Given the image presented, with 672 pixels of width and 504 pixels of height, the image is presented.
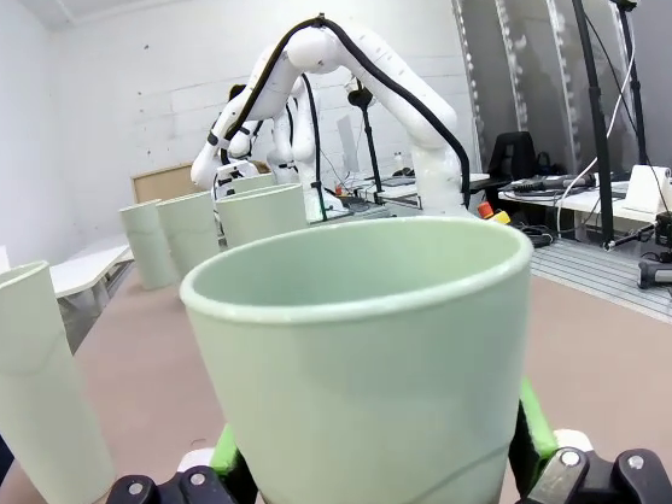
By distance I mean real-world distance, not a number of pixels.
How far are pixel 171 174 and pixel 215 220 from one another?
1886 mm

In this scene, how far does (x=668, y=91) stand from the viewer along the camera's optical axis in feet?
7.28

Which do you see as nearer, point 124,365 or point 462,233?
point 462,233

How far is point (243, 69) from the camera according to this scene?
352.7cm

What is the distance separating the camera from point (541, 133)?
352.0 centimetres

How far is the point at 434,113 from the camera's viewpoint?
0.92 meters

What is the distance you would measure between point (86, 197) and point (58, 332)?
361.2 centimetres

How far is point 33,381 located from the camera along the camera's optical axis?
0.21 meters

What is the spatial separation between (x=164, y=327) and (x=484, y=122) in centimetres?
426.9

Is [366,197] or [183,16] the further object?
[183,16]

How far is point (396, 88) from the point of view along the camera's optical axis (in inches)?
36.08

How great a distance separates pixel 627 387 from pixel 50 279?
0.40 meters

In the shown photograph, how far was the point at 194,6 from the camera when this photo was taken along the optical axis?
327.0cm

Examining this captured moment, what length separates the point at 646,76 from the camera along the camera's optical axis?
2.36 metres

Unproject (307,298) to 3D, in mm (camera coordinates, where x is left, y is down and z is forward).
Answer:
(9, 14, 130)

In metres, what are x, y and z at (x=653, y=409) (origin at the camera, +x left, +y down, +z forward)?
(-0.213, 0.105, 0.225)

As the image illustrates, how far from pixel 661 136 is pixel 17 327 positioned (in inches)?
135.18

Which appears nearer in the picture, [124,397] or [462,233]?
[462,233]

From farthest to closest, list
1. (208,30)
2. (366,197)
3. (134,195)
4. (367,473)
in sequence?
(208,30), (366,197), (134,195), (367,473)

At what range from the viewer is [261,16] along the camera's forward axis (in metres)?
3.48

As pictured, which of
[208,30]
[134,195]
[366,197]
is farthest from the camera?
[208,30]

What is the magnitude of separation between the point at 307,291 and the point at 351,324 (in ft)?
0.22

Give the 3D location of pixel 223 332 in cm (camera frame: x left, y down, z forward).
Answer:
(1.9, 1.3, 7.1)
